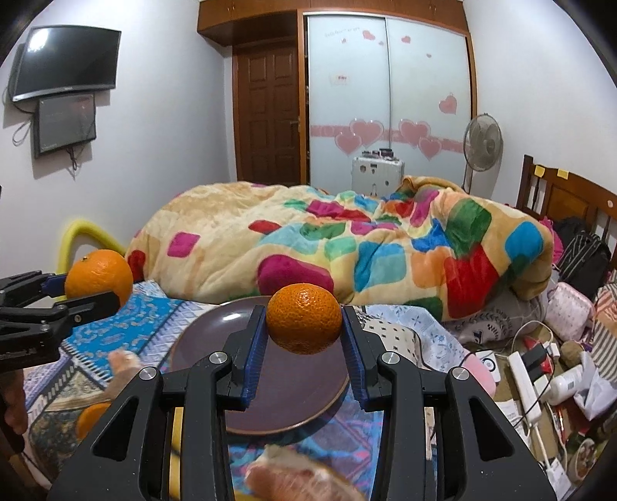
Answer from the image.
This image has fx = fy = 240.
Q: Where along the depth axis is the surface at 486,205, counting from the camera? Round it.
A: about 45 cm
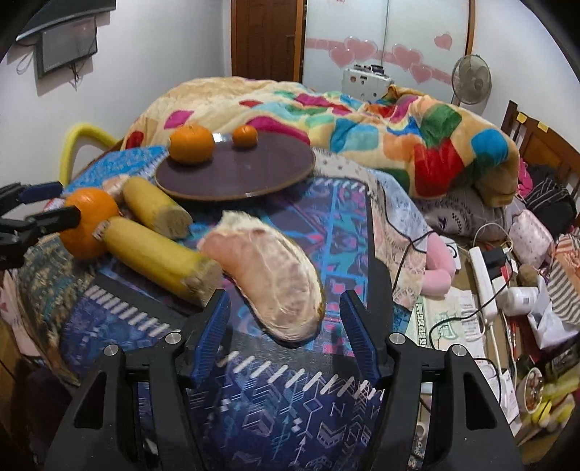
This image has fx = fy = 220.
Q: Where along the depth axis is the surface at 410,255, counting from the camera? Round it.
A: about 37 cm
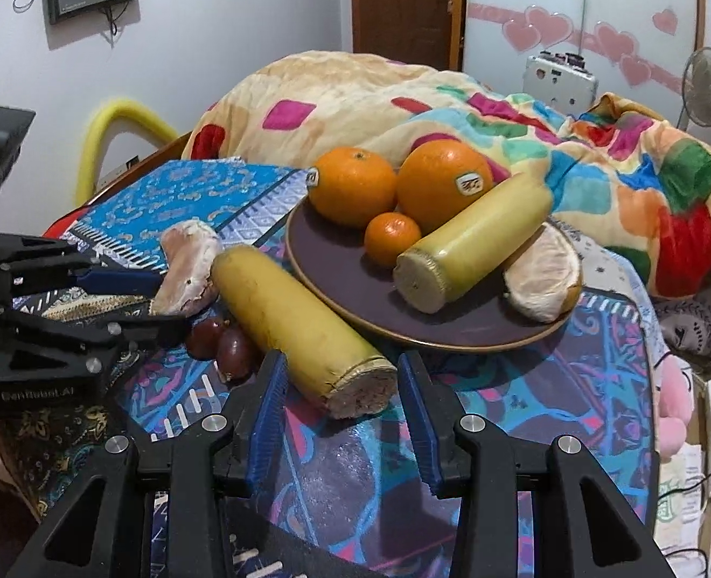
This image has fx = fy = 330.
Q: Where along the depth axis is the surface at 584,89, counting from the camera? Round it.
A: about 105 cm
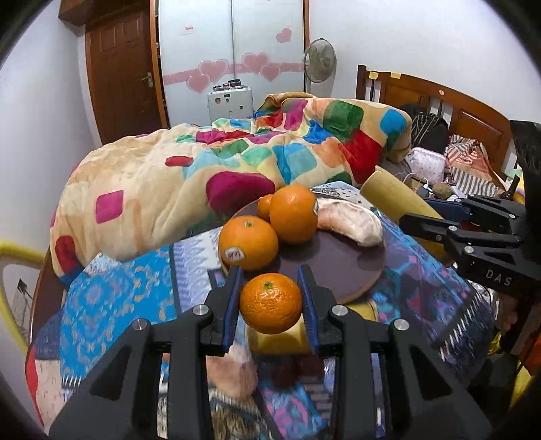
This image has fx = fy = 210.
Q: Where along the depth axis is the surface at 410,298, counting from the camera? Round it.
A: about 18 cm
